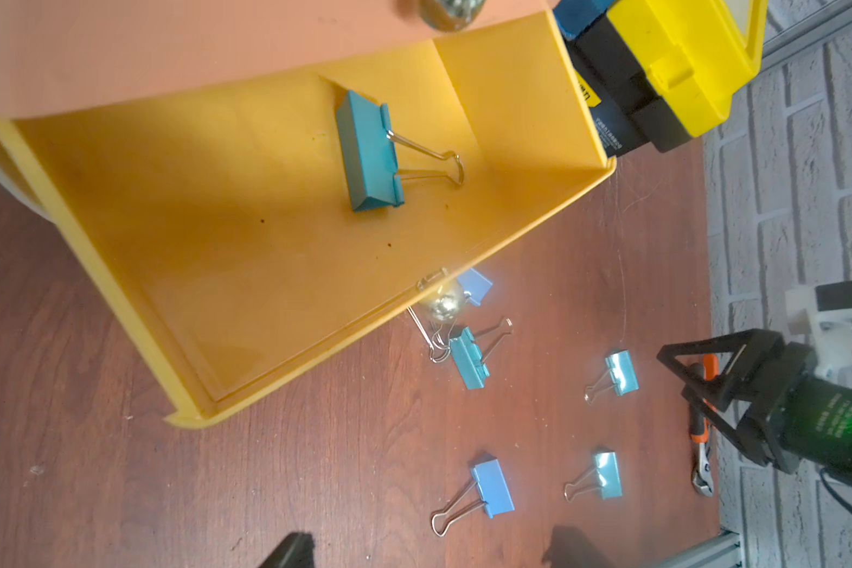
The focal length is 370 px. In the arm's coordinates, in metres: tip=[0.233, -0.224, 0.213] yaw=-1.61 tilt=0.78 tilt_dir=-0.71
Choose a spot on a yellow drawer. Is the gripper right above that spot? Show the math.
Yellow drawer: pixel (204, 225)
Spot straight below the gripper: (292, 433)
Gap right in the picture ≈ -0.059 m
Gap up in the picture ≈ 0.101 m
Picture right, in the arm's axes = (cos(yaw), sin(yaw)) = (cos(-1.61), sin(-1.61)) = (-0.039, -0.999)
Picture up, in the arm's axes = (-sin(yaw), cos(yaw)) = (0.999, -0.039)
Move = gap right × picture right + gap up × picture up = -0.059 × (-0.039, -0.999) + 0.101 × (0.999, -0.039) = (0.103, 0.055) m
New position = tip + move = (0.233, -0.224) + (0.103, 0.055) = (0.336, -0.169) m
Length of the move = √(0.103² + 0.055²) = 0.117 m
Lined up (within 0.02 m)? 0.117 ≥ 0.02, so no
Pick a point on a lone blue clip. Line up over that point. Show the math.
Lone blue clip: pixel (491, 487)
Spot straight below the gripper: (292, 433)
Gap right in the picture ≈ 0.177 m
Gap up in the picture ≈ -0.059 m
Picture right, in the arm's axes = (cos(yaw), sin(yaw)) = (cos(-1.61), sin(-1.61)) = (-0.039, -0.999)
Picture up, in the arm's axes = (-sin(yaw), cos(yaw)) = (0.999, -0.039)
Move = gap right × picture right + gap up × picture up = 0.177 × (-0.039, -0.999) + (-0.059) × (0.999, -0.039) = (-0.066, -0.175) m
New position = tip + move = (0.233, -0.224) + (-0.066, -0.175) = (0.167, -0.399) m
Length of the move = √((-0.066)² + (-0.175)²) = 0.187 m
Lined up already (within 0.02 m)? 0.187 ≥ 0.02, so no
